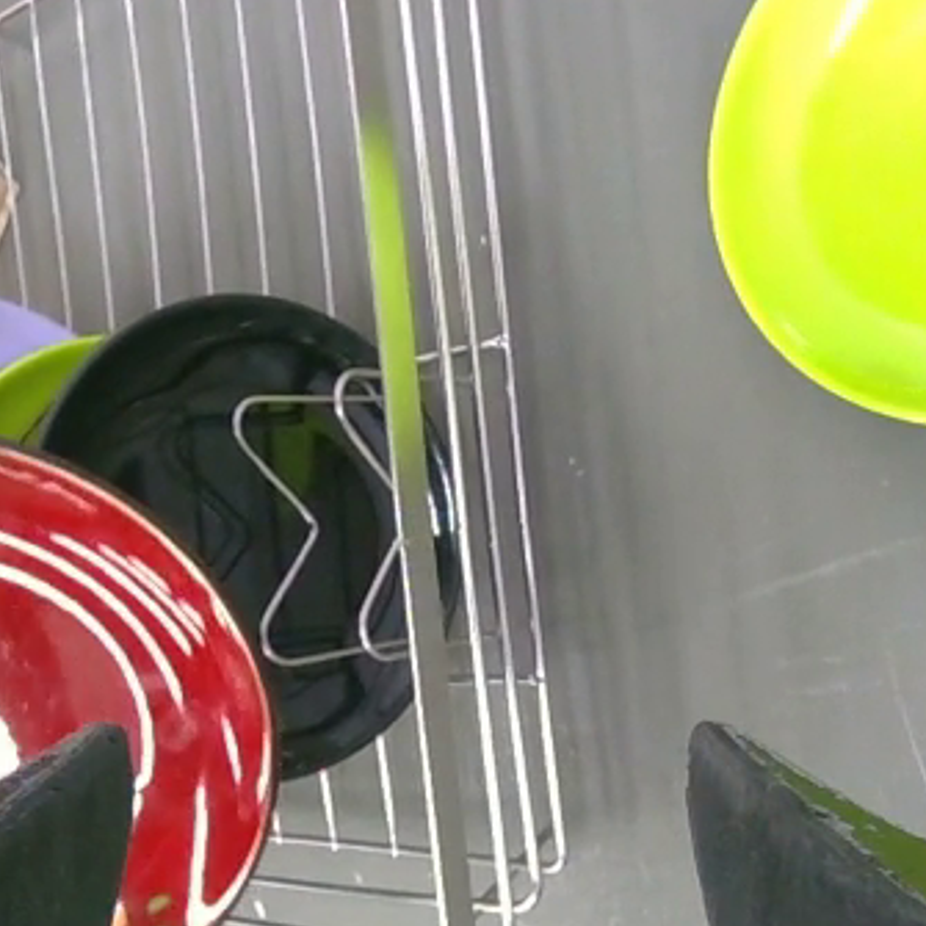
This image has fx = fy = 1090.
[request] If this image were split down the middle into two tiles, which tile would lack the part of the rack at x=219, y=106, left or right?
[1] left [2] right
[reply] [2] right
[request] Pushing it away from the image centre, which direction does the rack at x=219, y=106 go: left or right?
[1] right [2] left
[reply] [2] left
